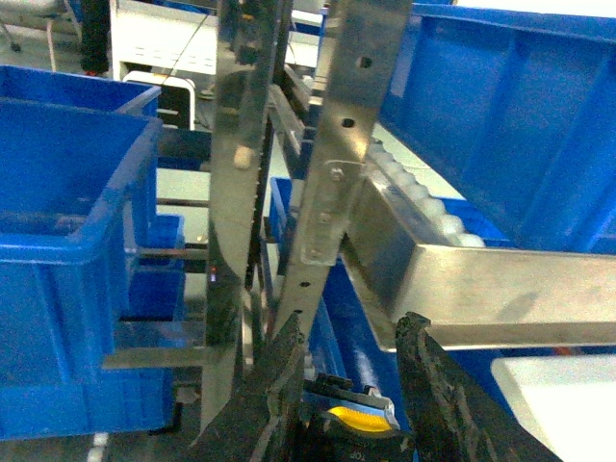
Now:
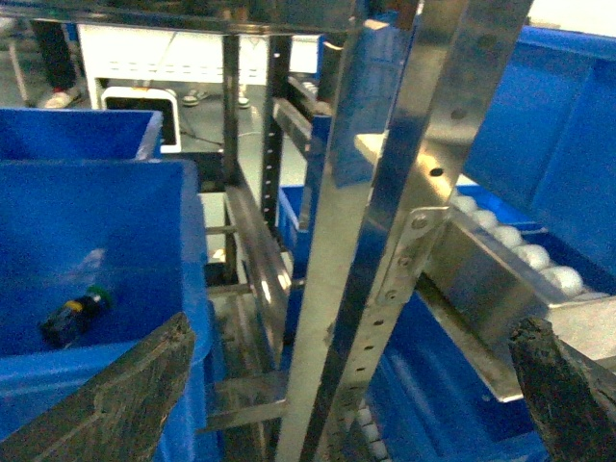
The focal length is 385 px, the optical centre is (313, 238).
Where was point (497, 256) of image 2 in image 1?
[391, 205]
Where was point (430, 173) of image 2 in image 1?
[342, 124]
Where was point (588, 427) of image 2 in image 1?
on the gripper
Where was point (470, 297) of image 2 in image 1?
[372, 251]
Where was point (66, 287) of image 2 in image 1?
[27, 224]
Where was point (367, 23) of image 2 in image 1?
out of view
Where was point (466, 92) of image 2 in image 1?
[370, 41]
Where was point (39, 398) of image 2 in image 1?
out of view
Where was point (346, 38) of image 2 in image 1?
out of view
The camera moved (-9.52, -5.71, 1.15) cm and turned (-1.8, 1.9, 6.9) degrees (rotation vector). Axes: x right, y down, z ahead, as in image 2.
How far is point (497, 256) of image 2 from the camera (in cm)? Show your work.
Match in image 1: (391, 205)
Lens distortion: small
Corrected for the turn = (391, 205) rotated by (1.8, -1.9, -6.9) degrees = (373, 185)
Shift in x = 373 − 497 = -124 px
Pixels from centre = 373 − 313 = 60 px
Depth = (focal length × move right − pixels from centre × move ahead) / shift = (385 × (-9.52) − 60 × 1.15) / (-124) = (-3665.2 − 69) / (-124) = -3734.2 / (-124) = 30.1 cm
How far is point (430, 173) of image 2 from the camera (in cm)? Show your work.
Match in image 1: (342, 124)
Lens distortion: small
Corrected for the turn = (342, 124) rotated by (1.8, -1.9, -6.9) degrees = (315, 109)
Shift in x = 315 − 430 = -115 px
Pixels from centre = 315 − 313 = 2 px
Depth = (focal length × move right − pixels from centre × move ahead) / shift = (385 × (-9.52) − 2 × 1.15) / (-115) = (-3665.2 − 2.3) / (-115) = -3667.5 / (-115) = 31.9 cm
